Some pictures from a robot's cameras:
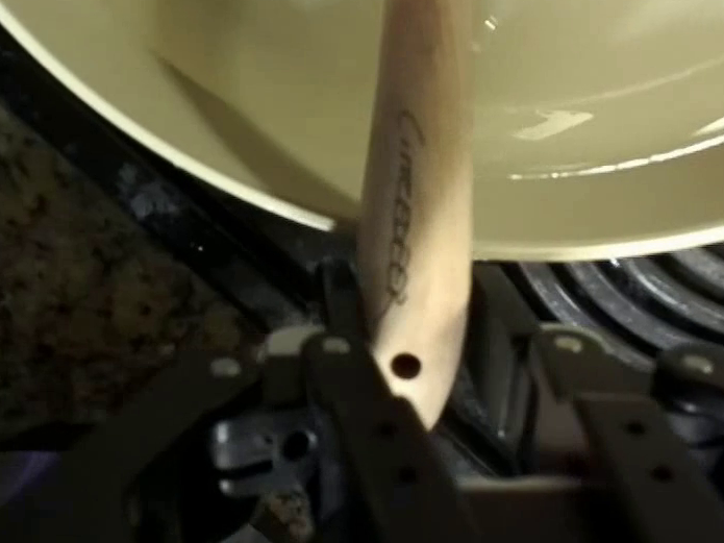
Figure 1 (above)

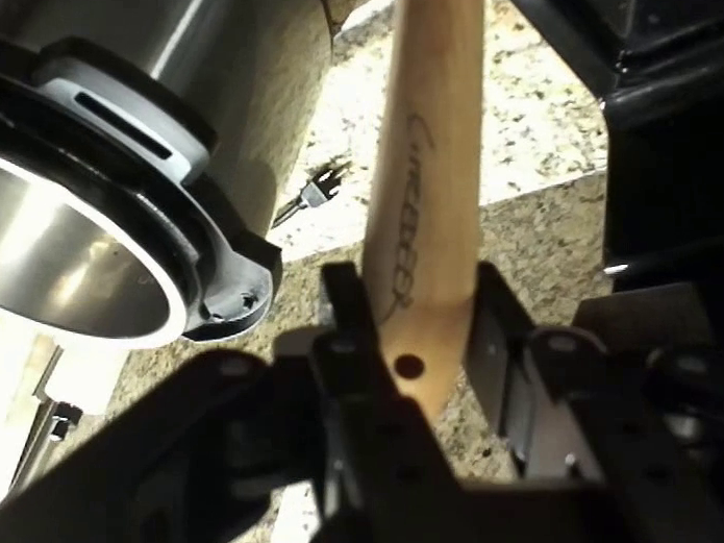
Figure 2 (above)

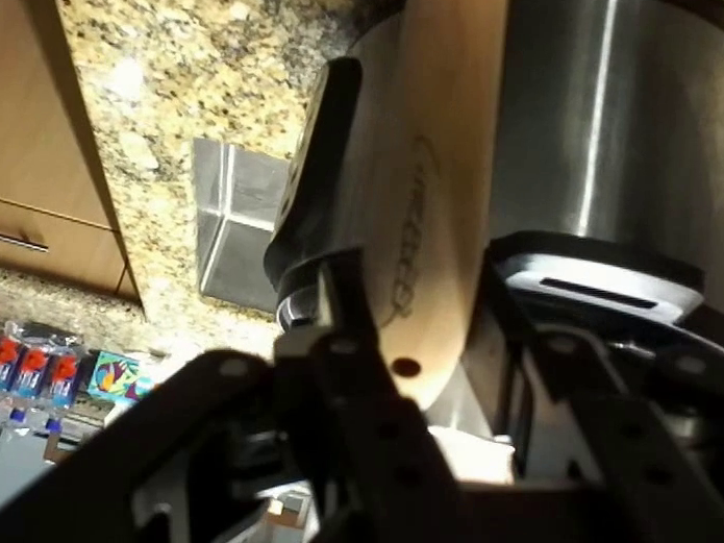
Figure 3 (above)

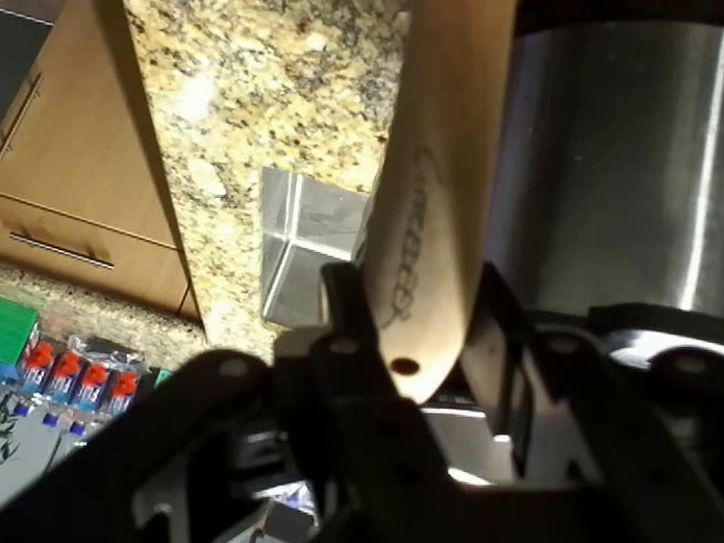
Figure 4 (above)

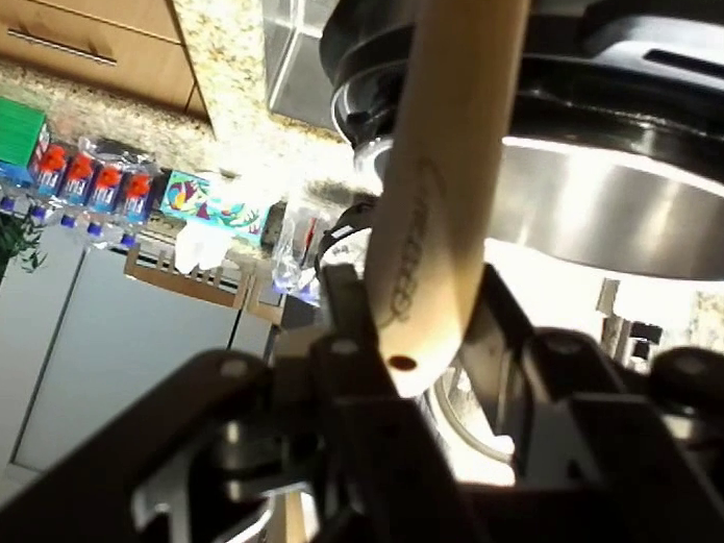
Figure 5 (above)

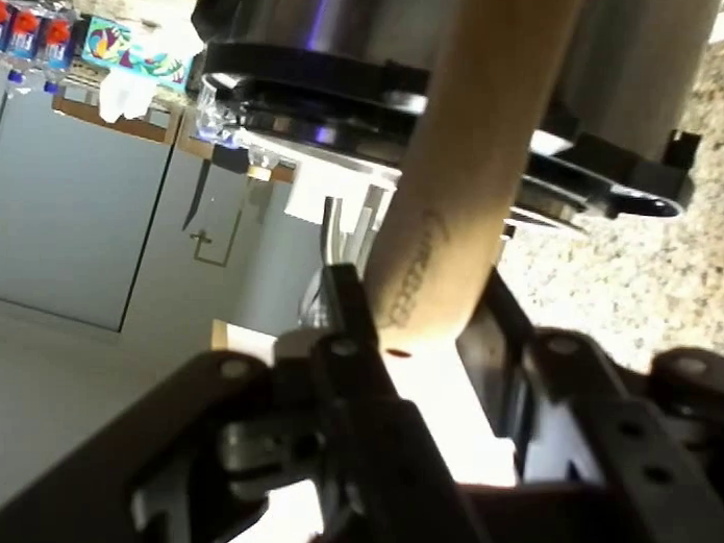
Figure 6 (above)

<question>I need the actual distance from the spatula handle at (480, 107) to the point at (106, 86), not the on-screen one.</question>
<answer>1635 millimetres</answer>
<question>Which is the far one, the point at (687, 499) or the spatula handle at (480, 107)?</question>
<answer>the spatula handle at (480, 107)</answer>
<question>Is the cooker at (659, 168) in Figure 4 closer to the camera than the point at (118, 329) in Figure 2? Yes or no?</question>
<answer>yes</answer>
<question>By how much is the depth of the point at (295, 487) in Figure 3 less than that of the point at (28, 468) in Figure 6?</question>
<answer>4642 millimetres</answer>
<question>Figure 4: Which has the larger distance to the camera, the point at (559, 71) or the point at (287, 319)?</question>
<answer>the point at (287, 319)</answer>
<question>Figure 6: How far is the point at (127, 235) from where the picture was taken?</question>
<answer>5085 millimetres</answer>
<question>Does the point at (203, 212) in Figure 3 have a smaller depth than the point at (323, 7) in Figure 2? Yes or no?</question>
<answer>no</answer>
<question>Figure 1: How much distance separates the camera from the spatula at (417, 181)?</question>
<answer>148 millimetres</answer>
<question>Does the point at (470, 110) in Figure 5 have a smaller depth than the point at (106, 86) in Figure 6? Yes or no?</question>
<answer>yes</answer>
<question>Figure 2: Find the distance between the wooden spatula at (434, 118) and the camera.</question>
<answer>161 millimetres</answer>
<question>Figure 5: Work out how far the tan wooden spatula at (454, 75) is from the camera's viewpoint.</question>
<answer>149 millimetres</answer>
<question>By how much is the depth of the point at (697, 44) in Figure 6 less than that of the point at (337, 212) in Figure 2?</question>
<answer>293 millimetres</answer>
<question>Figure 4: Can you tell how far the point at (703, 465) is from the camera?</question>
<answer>127 millimetres</answer>
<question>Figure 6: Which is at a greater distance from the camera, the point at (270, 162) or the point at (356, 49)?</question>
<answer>the point at (270, 162)</answer>
